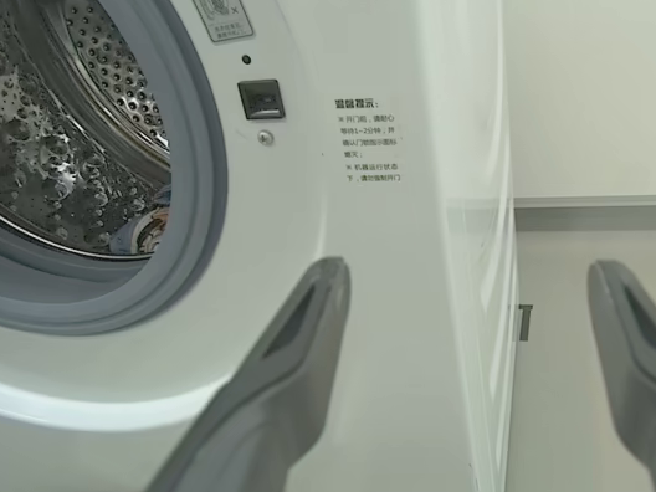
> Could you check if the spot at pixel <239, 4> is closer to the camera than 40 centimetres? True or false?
true
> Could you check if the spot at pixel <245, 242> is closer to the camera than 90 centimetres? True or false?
true
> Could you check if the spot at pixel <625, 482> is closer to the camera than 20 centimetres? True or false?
false
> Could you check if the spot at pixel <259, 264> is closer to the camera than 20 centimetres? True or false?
false
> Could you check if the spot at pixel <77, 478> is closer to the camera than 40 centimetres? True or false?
false
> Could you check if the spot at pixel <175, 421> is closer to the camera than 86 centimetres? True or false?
true
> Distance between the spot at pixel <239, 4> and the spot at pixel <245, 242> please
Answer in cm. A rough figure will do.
14
